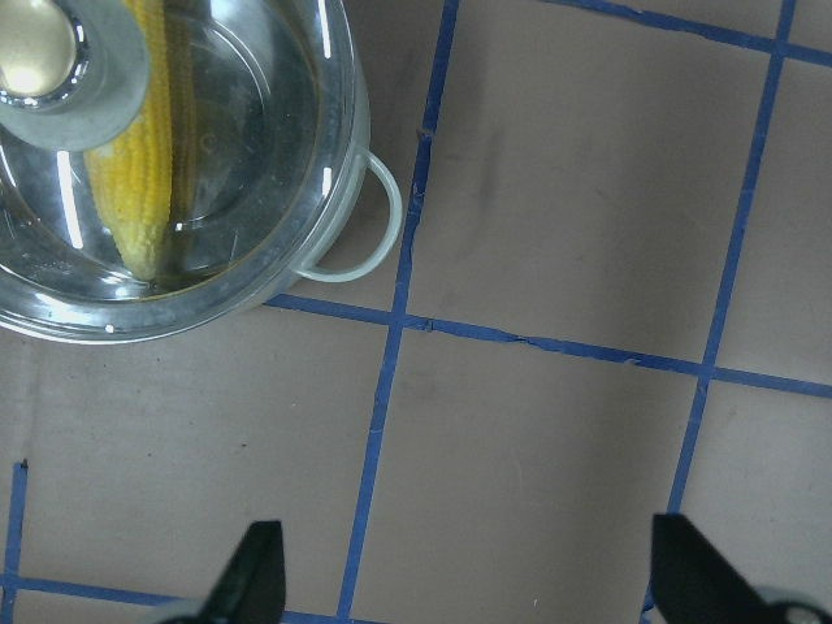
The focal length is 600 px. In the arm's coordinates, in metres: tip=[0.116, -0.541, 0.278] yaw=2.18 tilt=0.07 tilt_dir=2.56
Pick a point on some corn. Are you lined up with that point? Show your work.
Corn: pixel (128, 169)
Spot straight below the gripper: (413, 366)
Error right in the picture ≈ -0.155 m
Error up in the picture ≈ 0.127 m
Picture right, in the arm's axes = (cos(yaw), sin(yaw)) = (cos(2.18), sin(2.18)) = (-0.572, 0.820)
Picture up, in the arm's axes = (-sin(yaw), cos(yaw)) = (-0.820, -0.572)
Move = error right × picture right + error up × picture up = -0.155 × (-0.572, 0.820) + 0.127 × (-0.820, -0.572) = (-0.015, -0.200) m
New position = tip + move = (0.116, -0.541) + (-0.015, -0.200) = (0.101, -0.741) m
Length of the move = √((-0.015)² + (-0.200)²) = 0.201 m
Lined up (within 0.02 m)? 0.201 ≥ 0.02, so no
